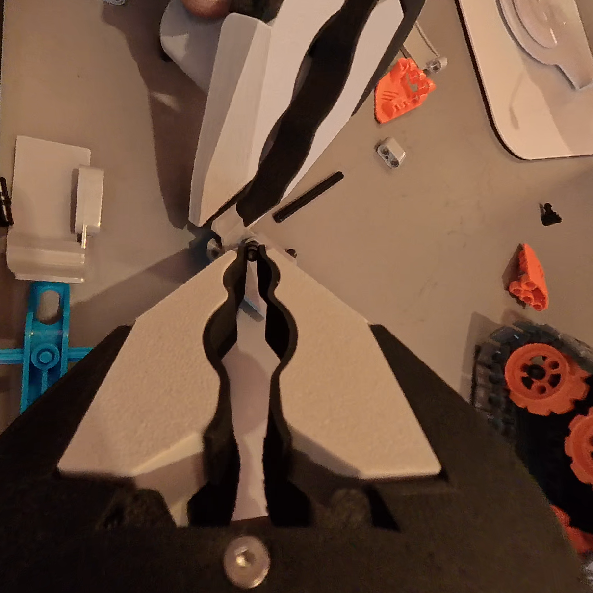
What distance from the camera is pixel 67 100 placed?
0.449 feet

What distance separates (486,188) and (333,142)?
0.390 feet

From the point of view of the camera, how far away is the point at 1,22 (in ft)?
0.406

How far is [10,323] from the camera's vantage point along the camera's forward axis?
11.8 centimetres

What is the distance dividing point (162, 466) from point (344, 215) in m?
0.161

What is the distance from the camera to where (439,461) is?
0.069 m

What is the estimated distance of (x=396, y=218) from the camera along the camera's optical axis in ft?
0.724

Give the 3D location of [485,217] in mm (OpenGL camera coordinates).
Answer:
(116, 50, -262)

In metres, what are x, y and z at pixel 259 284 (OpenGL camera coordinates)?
(-0.013, 0.004, -0.128)

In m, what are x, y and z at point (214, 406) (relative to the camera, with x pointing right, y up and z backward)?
(-0.016, -0.021, -0.073)

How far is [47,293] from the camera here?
125 millimetres

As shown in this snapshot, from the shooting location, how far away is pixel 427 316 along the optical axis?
222 millimetres

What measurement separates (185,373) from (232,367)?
0.080 metres

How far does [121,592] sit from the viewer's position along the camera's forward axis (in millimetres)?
45

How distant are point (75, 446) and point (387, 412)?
0.056m

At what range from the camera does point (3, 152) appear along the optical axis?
124 mm
